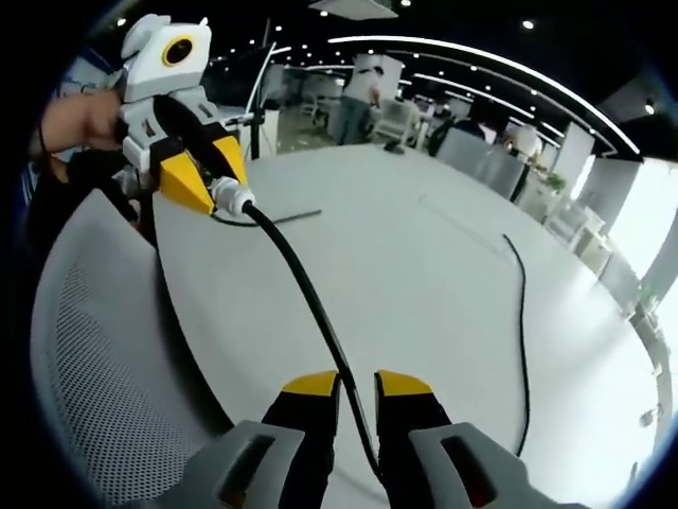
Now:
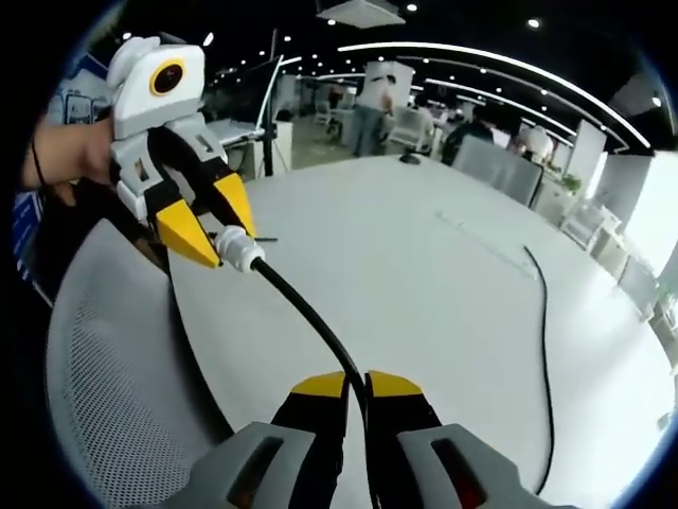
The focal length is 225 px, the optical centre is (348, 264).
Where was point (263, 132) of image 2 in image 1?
[252, 115]
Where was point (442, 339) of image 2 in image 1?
[425, 312]
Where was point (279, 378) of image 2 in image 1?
[266, 346]
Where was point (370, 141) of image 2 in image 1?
[355, 133]
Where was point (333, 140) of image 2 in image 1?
[318, 131]
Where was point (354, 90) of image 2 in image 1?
[342, 82]
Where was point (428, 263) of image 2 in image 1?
[410, 243]
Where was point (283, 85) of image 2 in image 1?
[271, 74]
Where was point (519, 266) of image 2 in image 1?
[498, 253]
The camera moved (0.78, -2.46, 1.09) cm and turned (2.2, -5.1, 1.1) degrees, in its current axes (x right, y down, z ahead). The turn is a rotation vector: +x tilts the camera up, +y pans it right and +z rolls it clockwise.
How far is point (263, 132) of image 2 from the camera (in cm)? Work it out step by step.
Same point in image 1: (252, 115)
Lens distortion: too large to triangulate
Estimated depth: about 52.6 cm
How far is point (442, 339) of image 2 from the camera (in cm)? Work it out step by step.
Same point in image 1: (425, 312)
Lens distortion: too large to triangulate
Estimated depth: about 26.7 cm
